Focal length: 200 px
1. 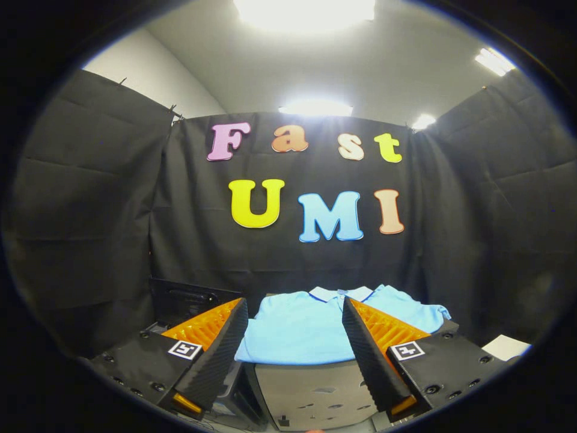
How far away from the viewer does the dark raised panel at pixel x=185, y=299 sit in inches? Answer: about 19.7 in
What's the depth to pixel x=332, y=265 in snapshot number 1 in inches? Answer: about 40.4 in
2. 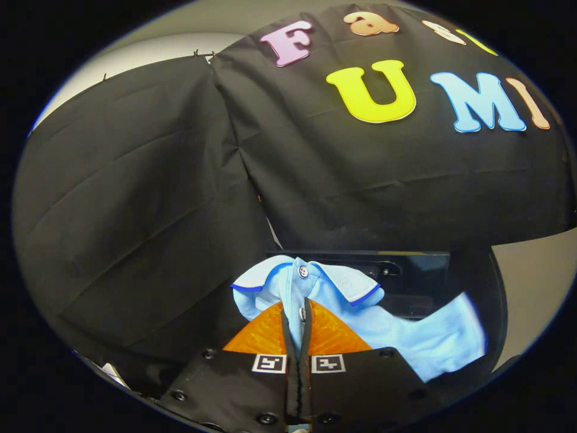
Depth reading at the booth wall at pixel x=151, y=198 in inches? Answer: about 23.3 in
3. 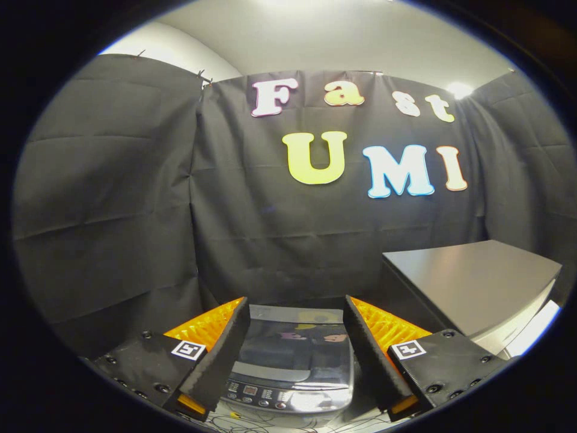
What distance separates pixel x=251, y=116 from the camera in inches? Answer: about 36.8 in
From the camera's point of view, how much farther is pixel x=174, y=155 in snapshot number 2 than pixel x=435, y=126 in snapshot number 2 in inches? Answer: about 6.1 in
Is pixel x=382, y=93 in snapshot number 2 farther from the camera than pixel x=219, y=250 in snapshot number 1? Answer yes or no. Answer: no
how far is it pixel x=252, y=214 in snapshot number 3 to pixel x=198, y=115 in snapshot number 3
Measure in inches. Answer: about 29.0 in
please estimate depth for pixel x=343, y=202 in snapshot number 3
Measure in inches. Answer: about 36.4 in
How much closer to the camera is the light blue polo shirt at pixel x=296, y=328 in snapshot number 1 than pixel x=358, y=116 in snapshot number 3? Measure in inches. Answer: 23.5 in
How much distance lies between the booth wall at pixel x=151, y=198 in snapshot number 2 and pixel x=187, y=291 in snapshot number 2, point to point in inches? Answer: about 17.0 in
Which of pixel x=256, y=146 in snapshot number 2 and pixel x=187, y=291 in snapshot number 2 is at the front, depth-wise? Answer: pixel x=187, y=291 in snapshot number 2
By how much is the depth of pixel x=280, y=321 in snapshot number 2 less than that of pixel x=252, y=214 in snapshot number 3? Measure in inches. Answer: 32.5 in
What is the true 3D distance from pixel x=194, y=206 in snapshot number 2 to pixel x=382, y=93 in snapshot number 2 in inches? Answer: about 34.8 in
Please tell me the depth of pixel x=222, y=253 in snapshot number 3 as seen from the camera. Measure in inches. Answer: about 34.9 in
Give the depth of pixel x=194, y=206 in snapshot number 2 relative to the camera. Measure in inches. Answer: about 27.9 in
